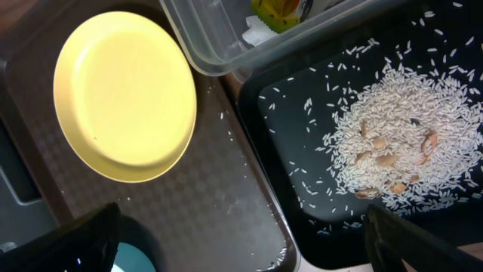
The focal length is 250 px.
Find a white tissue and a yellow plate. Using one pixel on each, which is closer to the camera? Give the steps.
White tissue: pixel (256, 32), depth ≈ 19.9 cm
Yellow plate: pixel (124, 95), depth ≈ 28.5 cm
Comparison: 19.9 < 28.5
Closer to the camera: white tissue
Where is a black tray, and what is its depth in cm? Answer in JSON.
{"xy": [303, 136], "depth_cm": 24.2}
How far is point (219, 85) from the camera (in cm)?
25.4
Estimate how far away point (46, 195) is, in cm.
34.4
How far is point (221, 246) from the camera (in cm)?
28.7
